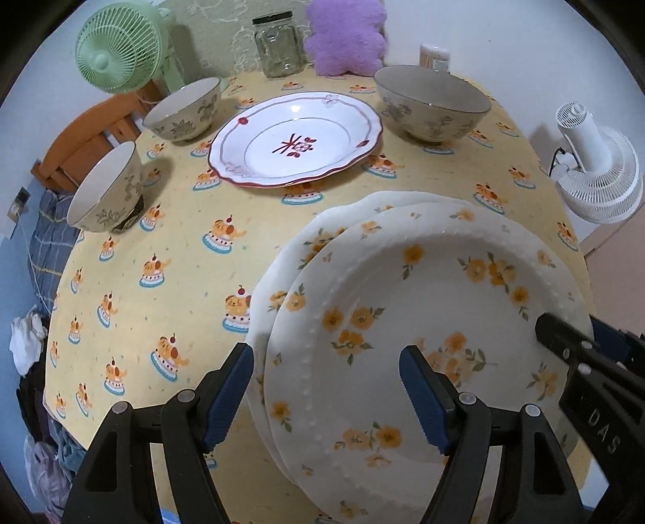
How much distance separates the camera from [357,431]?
106mm

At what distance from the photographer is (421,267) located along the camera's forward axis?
13.9 cm

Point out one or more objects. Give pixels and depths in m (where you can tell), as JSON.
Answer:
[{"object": "top floral plate", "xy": [423, 335], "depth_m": 0.135}, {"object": "small bowl", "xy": [107, 192]}, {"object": "yellow tablecloth", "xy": [169, 242], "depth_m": 0.212}, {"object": "large bowl", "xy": [433, 103]}, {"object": "red-trimmed plate", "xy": [296, 141], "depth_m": 0.240}]

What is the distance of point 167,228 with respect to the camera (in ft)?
0.721

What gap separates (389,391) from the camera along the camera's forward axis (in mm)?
120

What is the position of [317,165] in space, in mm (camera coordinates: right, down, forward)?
(-8, -111, 220)

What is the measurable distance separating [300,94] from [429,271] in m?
0.268

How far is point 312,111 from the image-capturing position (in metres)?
0.249

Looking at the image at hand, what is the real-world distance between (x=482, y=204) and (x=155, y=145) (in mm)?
480

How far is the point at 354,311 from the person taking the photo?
0.131m

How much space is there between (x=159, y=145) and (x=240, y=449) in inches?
17.21

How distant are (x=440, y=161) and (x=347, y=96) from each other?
0.131 m

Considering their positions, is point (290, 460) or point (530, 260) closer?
point (290, 460)

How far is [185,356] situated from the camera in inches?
6.59

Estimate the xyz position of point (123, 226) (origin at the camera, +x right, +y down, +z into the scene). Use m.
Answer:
(-0.253, -0.069, 0.230)

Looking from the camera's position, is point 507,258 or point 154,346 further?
point 154,346

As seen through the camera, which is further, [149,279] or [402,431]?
[149,279]

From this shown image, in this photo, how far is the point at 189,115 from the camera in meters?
0.223
